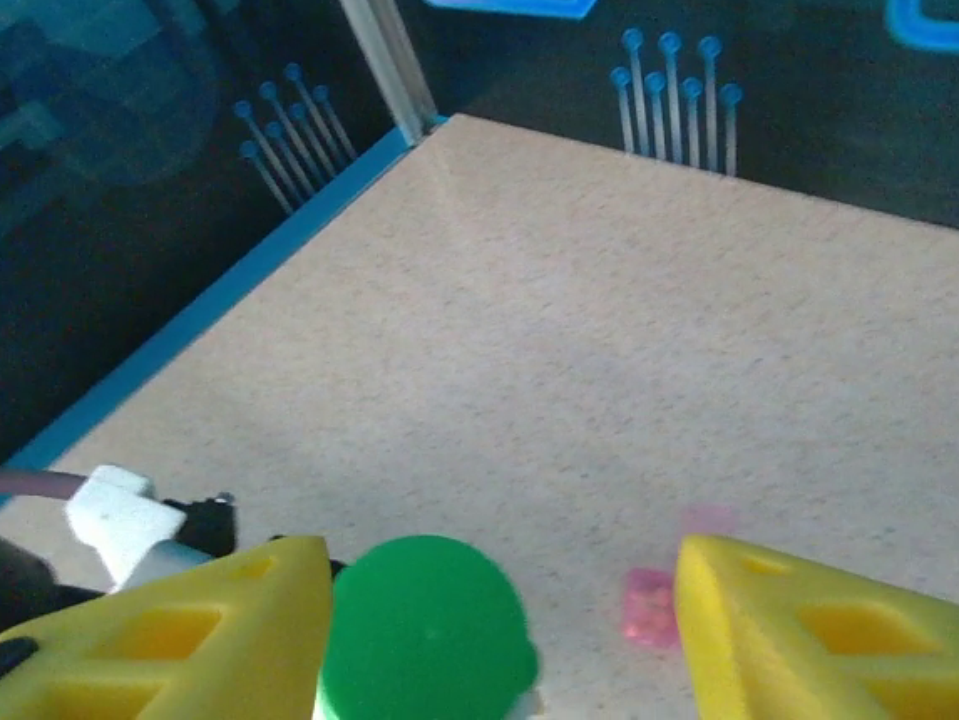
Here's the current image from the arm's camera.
- How far are the fingers' ends from the green cap located at [427, 622], in mm? Leave out the unit.
= 36
- How far are the fingers' ends from the tiny pink vial located at [650, 606], in mm? Leave out the unit.
= 314
